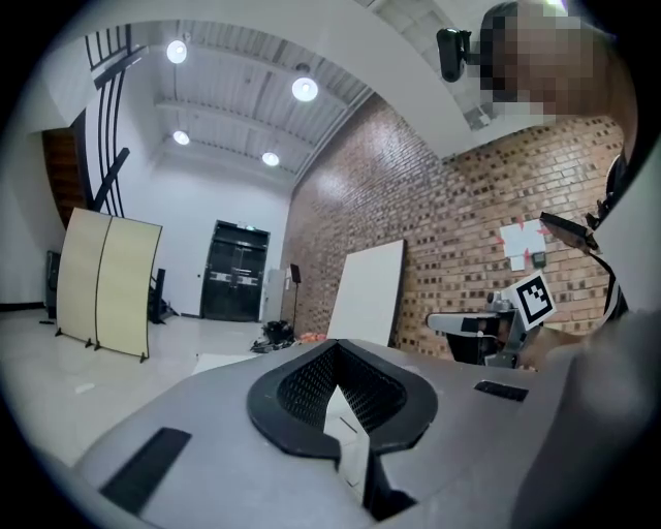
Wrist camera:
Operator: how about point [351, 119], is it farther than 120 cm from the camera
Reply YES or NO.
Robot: YES
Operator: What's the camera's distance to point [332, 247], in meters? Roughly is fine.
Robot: around 2.66 m
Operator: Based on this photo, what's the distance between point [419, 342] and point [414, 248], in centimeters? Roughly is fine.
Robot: around 86 cm
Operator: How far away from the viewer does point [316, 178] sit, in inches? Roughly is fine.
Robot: around 160 in
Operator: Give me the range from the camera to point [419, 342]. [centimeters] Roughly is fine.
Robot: around 117 cm
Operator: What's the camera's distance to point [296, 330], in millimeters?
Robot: around 3330 mm
